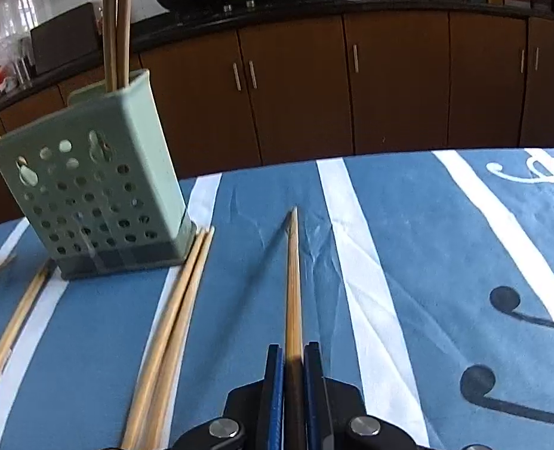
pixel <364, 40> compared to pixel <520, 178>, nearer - pixel <520, 178>
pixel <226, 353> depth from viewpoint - 21 centimetres
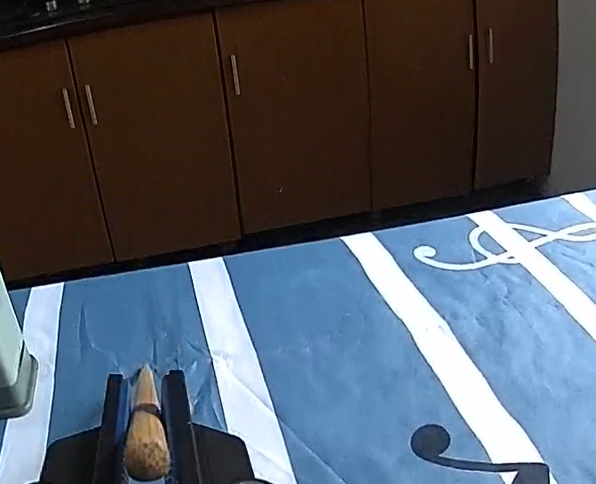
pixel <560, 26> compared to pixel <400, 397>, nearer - pixel <400, 397>
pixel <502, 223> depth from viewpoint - 50 centimetres
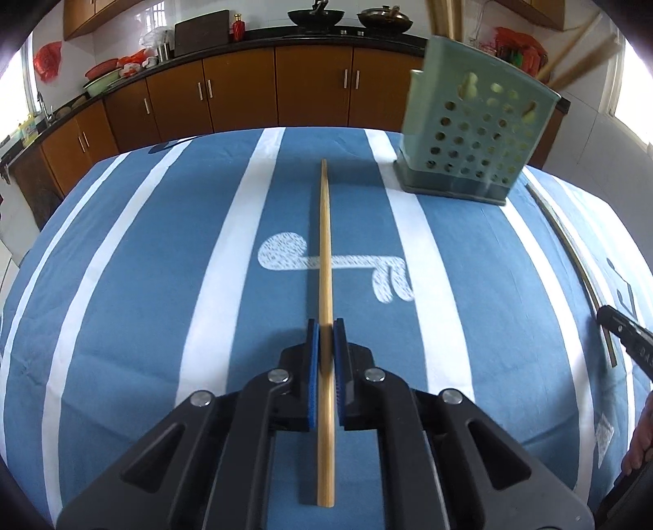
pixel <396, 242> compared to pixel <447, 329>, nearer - pixel <447, 329>
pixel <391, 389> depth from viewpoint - 7 centimetres
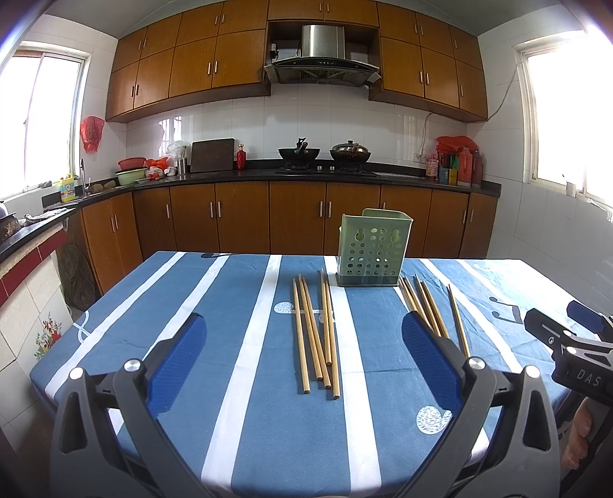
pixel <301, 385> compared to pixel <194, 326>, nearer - pixel <194, 326>
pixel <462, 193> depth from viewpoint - 153 centimetres
